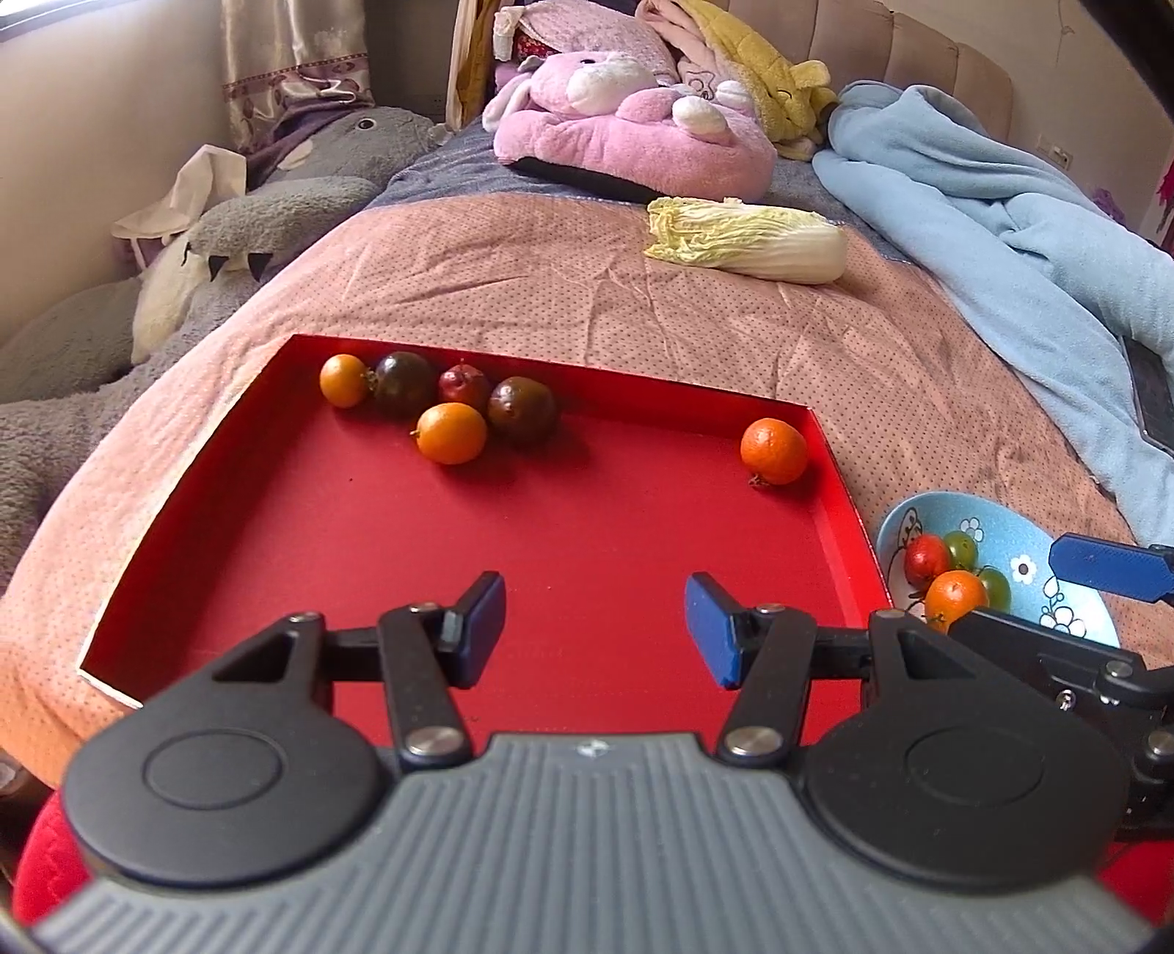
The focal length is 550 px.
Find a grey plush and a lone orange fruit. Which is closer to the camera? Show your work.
Grey plush: pixel (243, 228), depth ≈ 66.3 cm
Lone orange fruit: pixel (773, 450), depth ≈ 29.5 cm
Depths: 29.5 < 66.3
Closer: lone orange fruit
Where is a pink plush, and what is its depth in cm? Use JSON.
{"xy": [632, 125], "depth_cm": 56.7}
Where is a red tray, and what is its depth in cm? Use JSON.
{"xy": [353, 558], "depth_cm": 23.1}
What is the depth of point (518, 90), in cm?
64.8
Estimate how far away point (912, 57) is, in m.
1.357
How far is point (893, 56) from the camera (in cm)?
137.1
